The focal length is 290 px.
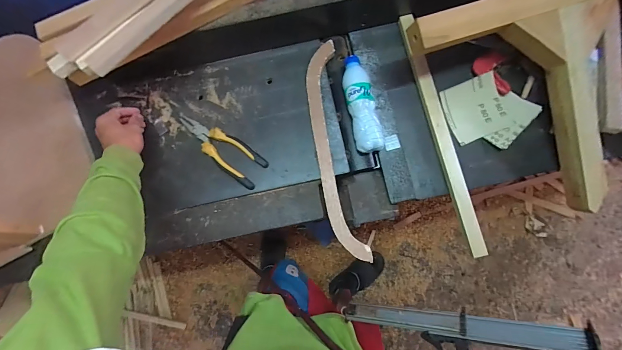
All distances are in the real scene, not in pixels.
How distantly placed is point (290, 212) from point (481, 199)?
1117 mm

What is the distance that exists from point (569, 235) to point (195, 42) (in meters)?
1.609

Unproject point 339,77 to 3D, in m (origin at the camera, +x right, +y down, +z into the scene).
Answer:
(0.059, -0.203, 0.615)

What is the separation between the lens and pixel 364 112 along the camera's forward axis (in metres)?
0.557

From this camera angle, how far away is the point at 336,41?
0.624 meters

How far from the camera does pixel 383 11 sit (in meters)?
0.607

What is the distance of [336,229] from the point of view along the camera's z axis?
0.551 m

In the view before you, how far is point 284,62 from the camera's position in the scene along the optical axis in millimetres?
622

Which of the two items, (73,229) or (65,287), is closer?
(65,287)

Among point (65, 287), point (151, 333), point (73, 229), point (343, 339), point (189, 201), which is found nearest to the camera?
point (65, 287)

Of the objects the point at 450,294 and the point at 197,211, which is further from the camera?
the point at 450,294

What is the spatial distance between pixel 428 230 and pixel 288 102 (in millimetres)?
1025

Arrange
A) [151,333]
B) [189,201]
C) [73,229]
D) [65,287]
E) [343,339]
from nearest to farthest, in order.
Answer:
[65,287], [73,229], [343,339], [189,201], [151,333]

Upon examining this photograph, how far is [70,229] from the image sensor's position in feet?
1.162

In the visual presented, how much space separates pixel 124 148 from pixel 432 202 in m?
1.210

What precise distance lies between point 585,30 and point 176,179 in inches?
30.87

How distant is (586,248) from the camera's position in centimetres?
125.7

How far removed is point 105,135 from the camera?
51.8cm

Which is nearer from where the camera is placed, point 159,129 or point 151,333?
point 159,129

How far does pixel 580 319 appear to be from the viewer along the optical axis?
121.8cm

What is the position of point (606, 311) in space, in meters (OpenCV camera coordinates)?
(1.235, 0.569, 1.230)

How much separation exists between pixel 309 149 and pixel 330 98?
11.5 cm

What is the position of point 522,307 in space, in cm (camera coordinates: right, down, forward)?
(90.8, 57.0, 126.3)
